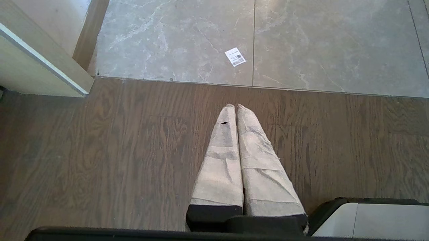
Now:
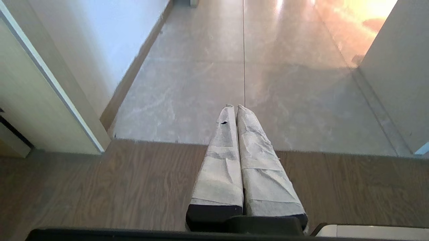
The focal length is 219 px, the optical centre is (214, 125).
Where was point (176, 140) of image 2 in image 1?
[171, 78]
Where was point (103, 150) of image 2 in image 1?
[86, 91]
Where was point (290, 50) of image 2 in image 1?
out of view
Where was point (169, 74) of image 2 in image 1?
out of view
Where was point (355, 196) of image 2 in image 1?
[373, 145]
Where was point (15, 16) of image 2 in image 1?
out of view
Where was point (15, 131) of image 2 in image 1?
out of view
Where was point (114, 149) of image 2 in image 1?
[99, 89]
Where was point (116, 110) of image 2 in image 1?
[94, 39]
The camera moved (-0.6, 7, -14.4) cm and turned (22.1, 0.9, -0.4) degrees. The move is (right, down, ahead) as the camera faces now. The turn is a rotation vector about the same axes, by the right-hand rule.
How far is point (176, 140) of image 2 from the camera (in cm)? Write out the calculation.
Match in image 1: (171, 78)
Lens distortion: small
With the camera's turn undone = (171, 78) rotated by (-22.1, -0.9, 0.4) degrees = (168, 163)
Disparity in y = 163 - 140 = 23 px
Pixels from centre = 163 - 125 = 38 px
Depth = (focal length * move down - pixels from centre * move ahead) / disparity = (219 * 7 - 38 * (-14.4)) / 23 = (1533 - (-547.2)) / 23 = 2080.2 / 23 = 90.4 cm
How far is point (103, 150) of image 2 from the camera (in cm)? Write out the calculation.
Match in image 1: (86, 91)
Lens distortion: small
With the camera's turn undone = (86, 91) rotated by (-22.1, -0.9, 0.4) degrees = (79, 176)
Disparity in y = 176 - 150 = 26 px
Pixels from centre = 176 - 125 = 51 px
Depth = (focal length * move down - pixels from centre * move ahead) / disparity = (219 * 7 - 51 * (-14.4)) / 26 = (1533 - (-734.4)) / 26 = 2267.4 / 26 = 87.2 cm
